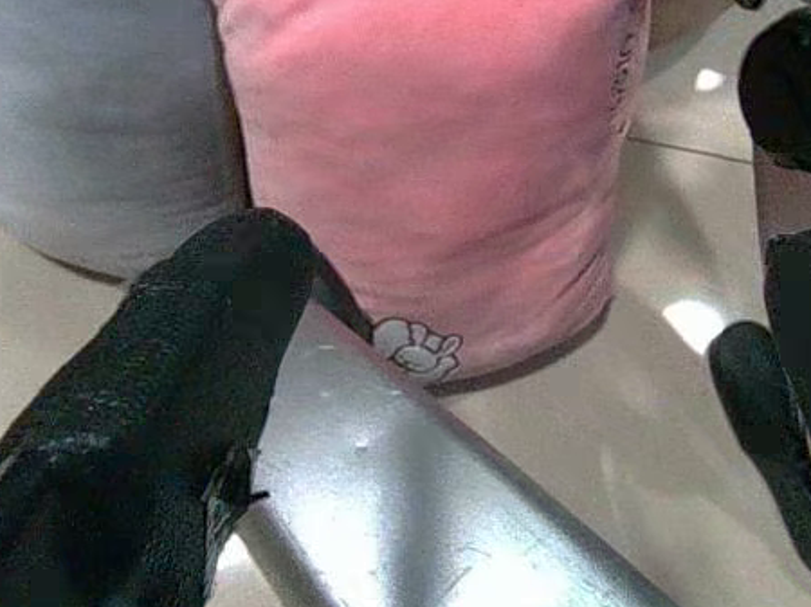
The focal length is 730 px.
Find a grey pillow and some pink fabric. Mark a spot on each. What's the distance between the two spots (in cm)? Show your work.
Grey pillow: at (53, 27), depth ~ 35.9 cm
Pink fabric: at (433, 13), depth ~ 36.3 cm
Difference across the image ~ 18.8 cm
Depth difference = 36.3 - 35.9 = 0.4 cm
Distance = sqrt(difference across the image**2 + depth difference**2) = sqrt(18.8**2 + 0.4**2) = 18.8 cm
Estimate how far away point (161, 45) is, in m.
0.378
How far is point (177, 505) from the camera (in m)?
0.064
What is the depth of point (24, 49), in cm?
37.2
